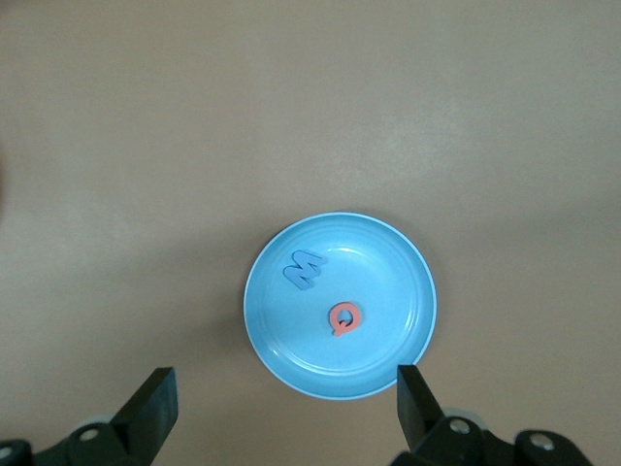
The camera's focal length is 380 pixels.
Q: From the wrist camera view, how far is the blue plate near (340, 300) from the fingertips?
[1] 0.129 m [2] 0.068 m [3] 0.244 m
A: 3
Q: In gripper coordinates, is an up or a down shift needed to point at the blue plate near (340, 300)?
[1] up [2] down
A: 2
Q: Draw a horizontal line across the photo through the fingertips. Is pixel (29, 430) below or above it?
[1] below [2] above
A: 1
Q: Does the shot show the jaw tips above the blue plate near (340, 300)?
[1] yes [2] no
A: 2
